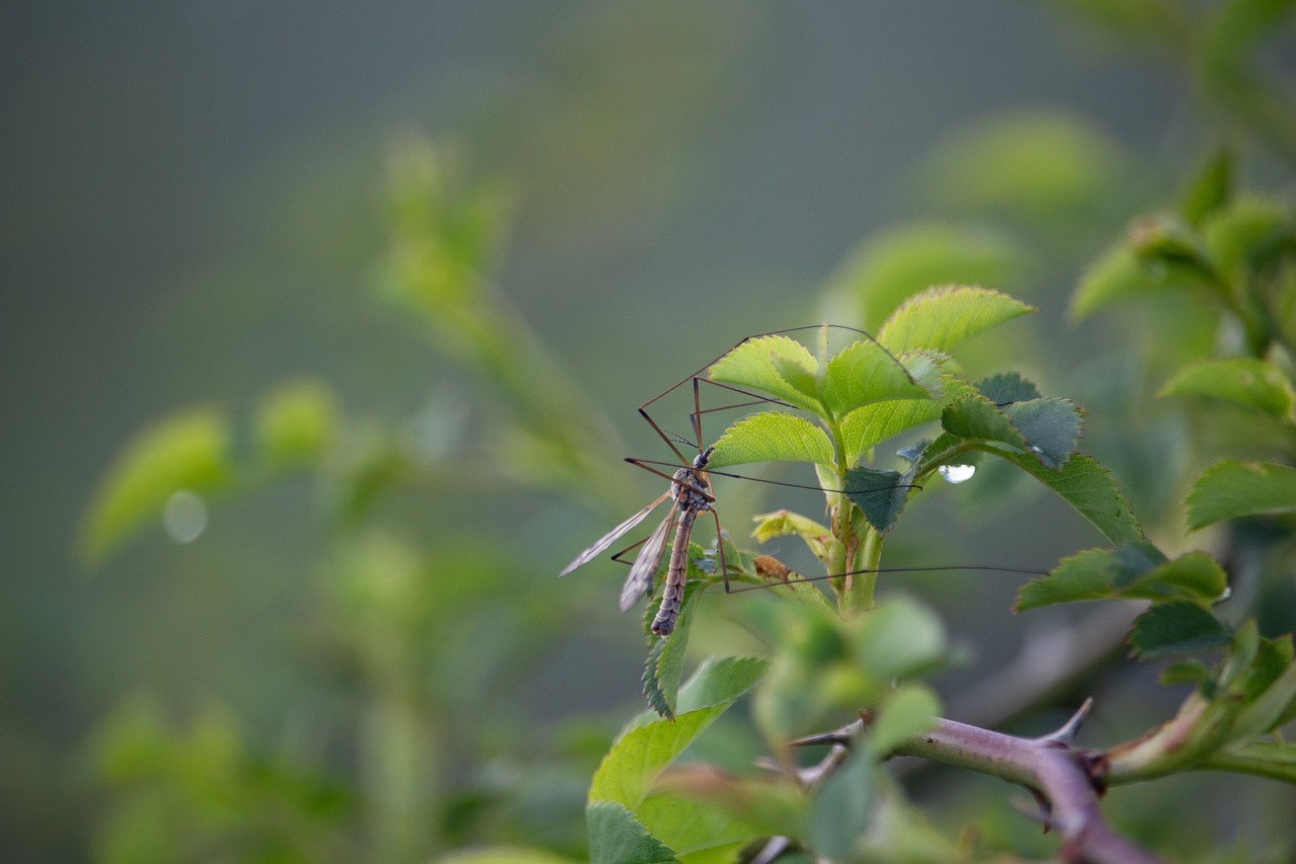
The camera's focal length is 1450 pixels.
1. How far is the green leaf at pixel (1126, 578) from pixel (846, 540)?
3.1 cm
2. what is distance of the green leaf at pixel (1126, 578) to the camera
15.7 cm
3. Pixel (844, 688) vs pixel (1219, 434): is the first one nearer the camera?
yes
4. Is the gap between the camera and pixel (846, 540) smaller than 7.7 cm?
no
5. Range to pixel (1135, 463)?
22.1 cm
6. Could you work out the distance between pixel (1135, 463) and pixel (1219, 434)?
2.0 cm
